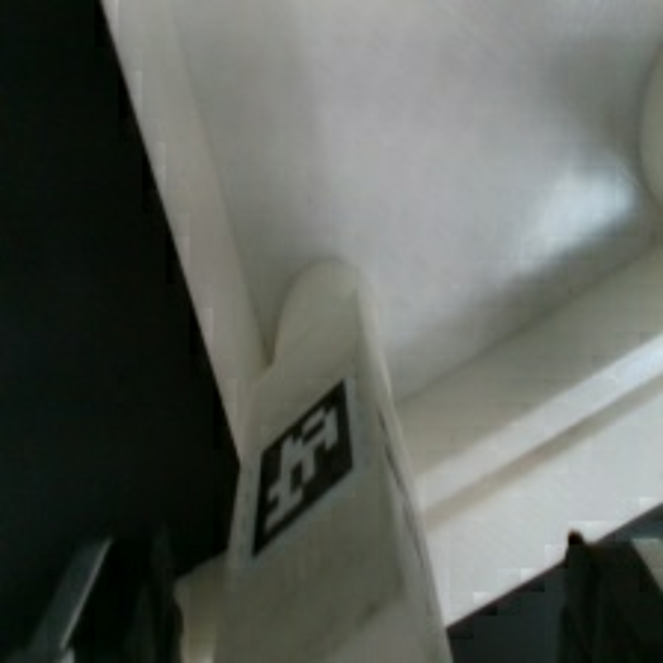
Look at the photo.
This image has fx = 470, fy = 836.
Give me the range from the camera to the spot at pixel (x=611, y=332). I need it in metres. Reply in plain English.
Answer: Around 0.13 m.
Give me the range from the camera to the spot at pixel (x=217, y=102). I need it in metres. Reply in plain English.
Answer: Around 0.13 m.
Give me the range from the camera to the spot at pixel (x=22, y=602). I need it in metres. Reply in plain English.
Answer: Around 0.16 m.
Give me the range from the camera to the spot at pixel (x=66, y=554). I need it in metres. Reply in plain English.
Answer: Around 0.16 m.
